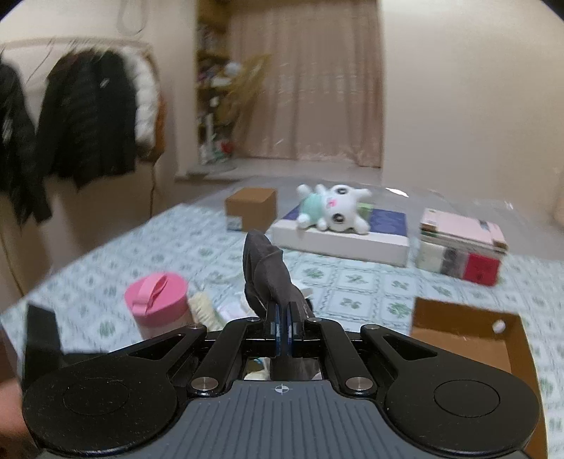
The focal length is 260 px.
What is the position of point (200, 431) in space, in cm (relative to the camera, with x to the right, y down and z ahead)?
(-1.6, 3.7, 4.1)

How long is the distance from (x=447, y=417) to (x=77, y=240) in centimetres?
177.8

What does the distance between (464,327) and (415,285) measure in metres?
0.17

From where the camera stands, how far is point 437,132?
45.08 inches

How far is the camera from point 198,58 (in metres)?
1.78

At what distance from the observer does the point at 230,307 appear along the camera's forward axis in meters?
0.49

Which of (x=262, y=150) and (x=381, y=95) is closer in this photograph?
(x=381, y=95)

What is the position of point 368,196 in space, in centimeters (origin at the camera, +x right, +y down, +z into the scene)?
(22.8, -12.4, 65.9)

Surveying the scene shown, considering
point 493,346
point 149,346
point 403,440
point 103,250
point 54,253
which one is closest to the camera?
point 403,440

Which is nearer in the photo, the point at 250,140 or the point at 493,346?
the point at 493,346

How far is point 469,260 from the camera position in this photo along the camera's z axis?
51.4cm

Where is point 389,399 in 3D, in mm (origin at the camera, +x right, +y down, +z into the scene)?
(25, 35, 49)

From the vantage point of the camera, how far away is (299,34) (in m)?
1.77

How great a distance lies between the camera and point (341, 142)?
207.6 centimetres

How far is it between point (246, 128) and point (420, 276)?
7.236 ft

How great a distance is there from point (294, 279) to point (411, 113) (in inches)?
46.31

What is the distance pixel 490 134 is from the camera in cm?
101.1

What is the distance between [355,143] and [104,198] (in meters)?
1.92

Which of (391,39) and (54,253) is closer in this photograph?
(391,39)

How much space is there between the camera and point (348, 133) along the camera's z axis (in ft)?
6.64

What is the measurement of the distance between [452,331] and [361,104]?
1.96 metres

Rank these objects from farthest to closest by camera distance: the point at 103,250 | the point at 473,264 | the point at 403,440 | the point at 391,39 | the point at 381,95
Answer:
the point at 381,95, the point at 391,39, the point at 103,250, the point at 473,264, the point at 403,440

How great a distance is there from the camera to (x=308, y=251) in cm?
68.6
